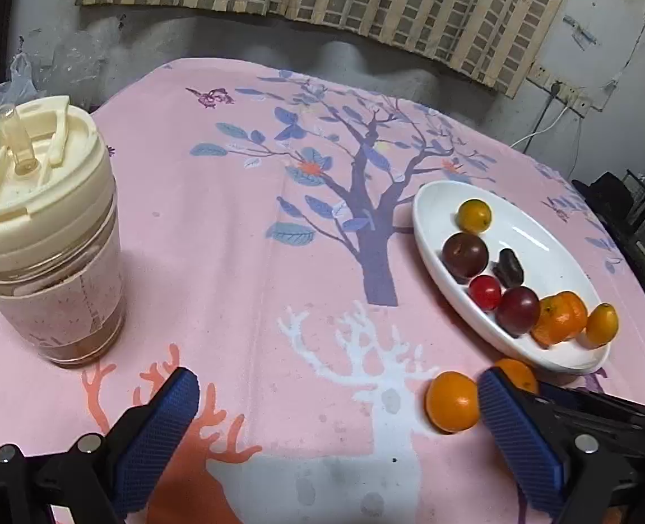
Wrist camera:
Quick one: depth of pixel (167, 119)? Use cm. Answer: Approx. 35 centimetres.
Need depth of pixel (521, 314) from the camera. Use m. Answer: Approx. 0.24 metres.
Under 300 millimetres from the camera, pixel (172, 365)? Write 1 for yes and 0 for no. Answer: 1
